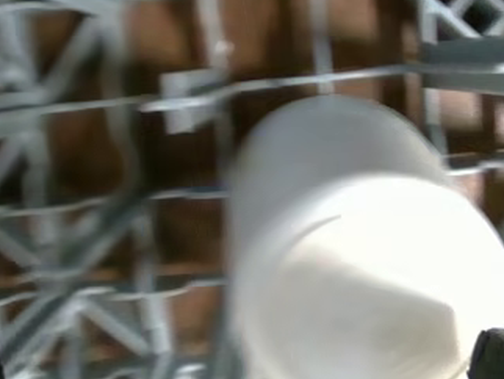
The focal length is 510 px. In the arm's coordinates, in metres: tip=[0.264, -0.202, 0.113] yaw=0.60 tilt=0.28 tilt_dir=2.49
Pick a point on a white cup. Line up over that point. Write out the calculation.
White cup: at (368, 276)
Where the gripper would land: (263, 205)
Offset right in the picture ~ 0.027 m
Offset up in the picture ~ 0.008 m (as if seen from straight overhead; perspective puts the point's pixel below the landing spot)
Picture right, in the arm's axes = (cos(yaw), sin(yaw)) = (cos(0.60), sin(0.60)) = (0.825, 0.565)
Picture up, in the arm's axes = (-sin(yaw), cos(yaw)) = (-0.565, 0.825)
Move = offset right * picture right + offset up * picture up = 0.027 * (0.825, 0.565) + 0.008 * (-0.565, 0.825) = (0.018, 0.022) m
Target = tip + move = (0.264, -0.202) + (0.018, 0.022) = (0.282, -0.180) m
Length of the move = sqrt(0.018**2 + 0.022**2) = 0.028 m
Lined up before moving (within 0.02 m)? 0.028 >= 0.02, so no
